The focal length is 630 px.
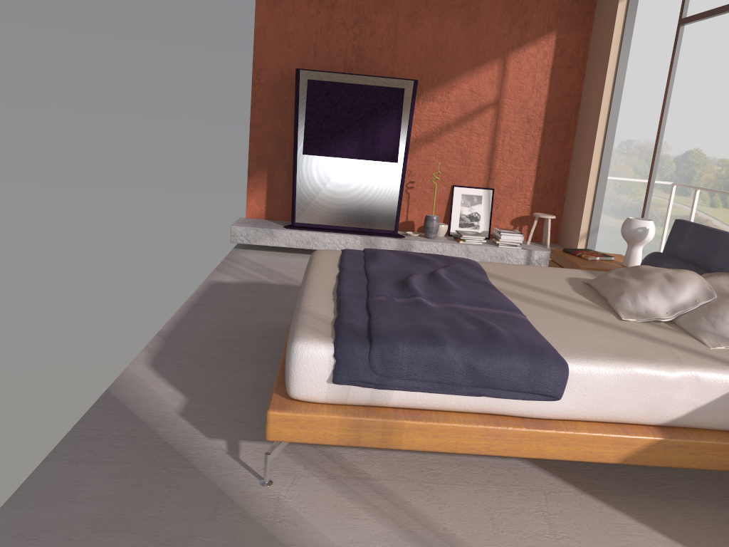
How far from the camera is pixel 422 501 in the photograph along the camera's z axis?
94.3 inches

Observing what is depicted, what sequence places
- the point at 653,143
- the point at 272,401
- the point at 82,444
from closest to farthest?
the point at 272,401, the point at 82,444, the point at 653,143

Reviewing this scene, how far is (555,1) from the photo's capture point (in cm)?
650

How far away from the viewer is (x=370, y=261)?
3.68 m

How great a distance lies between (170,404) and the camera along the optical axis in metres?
3.00

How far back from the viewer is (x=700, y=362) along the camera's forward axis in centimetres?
250

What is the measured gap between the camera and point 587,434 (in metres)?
2.40

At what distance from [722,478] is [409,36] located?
516 centimetres

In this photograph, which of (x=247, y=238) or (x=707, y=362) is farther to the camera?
(x=247, y=238)

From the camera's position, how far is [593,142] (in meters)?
6.31

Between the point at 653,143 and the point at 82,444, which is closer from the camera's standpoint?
the point at 82,444

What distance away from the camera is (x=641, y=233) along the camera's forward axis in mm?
4288

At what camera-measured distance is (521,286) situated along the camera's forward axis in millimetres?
3527

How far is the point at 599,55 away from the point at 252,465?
5.56 metres

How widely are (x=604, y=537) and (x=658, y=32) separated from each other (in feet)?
74.1

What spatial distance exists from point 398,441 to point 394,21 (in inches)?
206

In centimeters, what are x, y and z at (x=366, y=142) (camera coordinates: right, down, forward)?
(2, -132, 634)

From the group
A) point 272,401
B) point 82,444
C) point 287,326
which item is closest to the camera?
point 272,401

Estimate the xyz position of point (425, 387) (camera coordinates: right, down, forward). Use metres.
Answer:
(0.23, 0.43, 2.38)

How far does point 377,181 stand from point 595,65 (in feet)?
8.23

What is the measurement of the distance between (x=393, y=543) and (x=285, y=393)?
2.29 ft

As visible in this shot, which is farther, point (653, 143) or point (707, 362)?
point (653, 143)

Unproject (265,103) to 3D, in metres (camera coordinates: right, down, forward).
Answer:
(-1.04, -1.79, 6.64)
